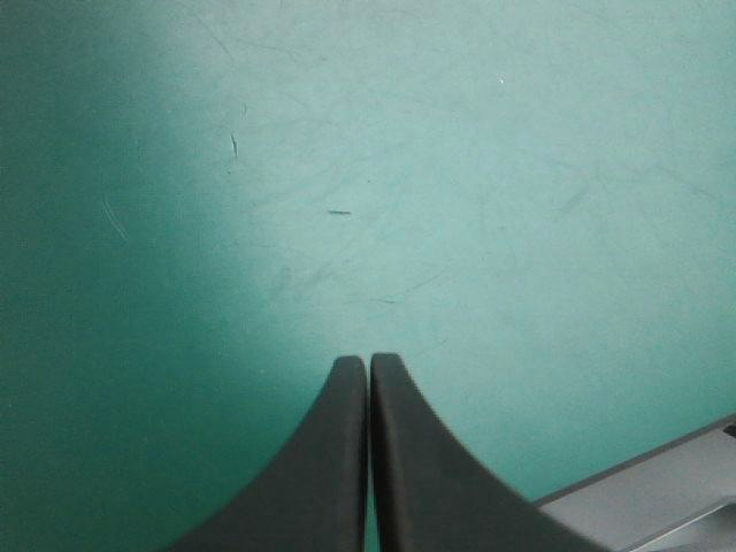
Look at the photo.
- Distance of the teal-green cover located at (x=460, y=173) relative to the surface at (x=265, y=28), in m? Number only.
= 0.103
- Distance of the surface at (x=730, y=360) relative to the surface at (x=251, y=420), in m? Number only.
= 0.193
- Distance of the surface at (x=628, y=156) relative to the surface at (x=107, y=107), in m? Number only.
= 0.218
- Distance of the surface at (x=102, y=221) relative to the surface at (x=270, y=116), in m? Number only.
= 0.076
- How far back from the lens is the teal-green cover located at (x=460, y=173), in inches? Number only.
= 9.4
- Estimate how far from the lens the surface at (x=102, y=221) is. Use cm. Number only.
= 21.5
